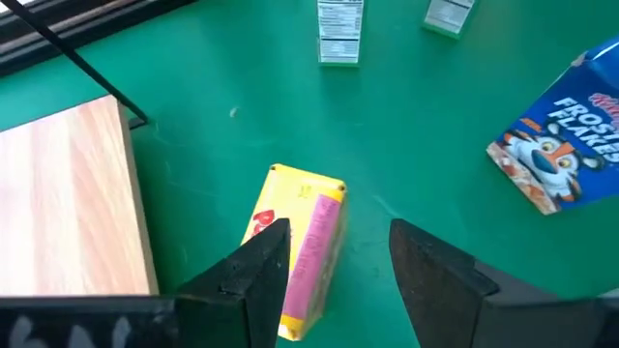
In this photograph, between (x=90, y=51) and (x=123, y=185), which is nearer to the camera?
(x=123, y=185)

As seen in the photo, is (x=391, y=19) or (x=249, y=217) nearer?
(x=249, y=217)

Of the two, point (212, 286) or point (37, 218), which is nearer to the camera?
point (212, 286)

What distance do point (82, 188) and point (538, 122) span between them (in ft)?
1.113

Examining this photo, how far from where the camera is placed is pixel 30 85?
33.0 centimetres

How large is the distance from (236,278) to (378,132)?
0.246m

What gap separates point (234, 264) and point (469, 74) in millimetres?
312

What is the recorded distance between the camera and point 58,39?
0.693 ft

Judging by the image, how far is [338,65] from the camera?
12.30 inches

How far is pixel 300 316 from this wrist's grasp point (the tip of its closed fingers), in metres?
0.049

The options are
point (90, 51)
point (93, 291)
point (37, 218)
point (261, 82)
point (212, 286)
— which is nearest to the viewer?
point (212, 286)

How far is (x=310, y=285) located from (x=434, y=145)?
0.652 ft

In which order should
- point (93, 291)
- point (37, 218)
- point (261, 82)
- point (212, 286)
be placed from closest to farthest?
point (212, 286)
point (93, 291)
point (37, 218)
point (261, 82)

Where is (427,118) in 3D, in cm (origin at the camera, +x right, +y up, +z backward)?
(10.7, 5.5, -29.2)

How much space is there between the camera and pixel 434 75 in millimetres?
305

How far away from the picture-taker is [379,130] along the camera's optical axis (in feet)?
0.954

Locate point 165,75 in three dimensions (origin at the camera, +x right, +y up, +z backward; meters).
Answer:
(-0.153, 0.105, -0.325)

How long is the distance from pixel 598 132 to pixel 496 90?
13.1 cm

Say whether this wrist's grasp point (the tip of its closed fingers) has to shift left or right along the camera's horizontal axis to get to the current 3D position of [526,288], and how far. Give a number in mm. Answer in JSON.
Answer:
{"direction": "right", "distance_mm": 32}

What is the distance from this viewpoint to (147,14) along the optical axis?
347 millimetres

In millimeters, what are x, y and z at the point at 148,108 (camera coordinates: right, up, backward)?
(-165, 69, -314)

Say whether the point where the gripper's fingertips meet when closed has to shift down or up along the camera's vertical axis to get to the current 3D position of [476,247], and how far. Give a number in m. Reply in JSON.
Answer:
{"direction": "down", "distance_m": 0.039}

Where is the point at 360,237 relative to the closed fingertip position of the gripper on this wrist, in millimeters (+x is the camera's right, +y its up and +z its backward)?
(30, -31, -152)

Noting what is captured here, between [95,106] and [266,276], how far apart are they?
276mm

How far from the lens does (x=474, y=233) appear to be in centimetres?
25.7

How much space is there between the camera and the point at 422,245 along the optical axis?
82 mm

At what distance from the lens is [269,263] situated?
0.245 feet
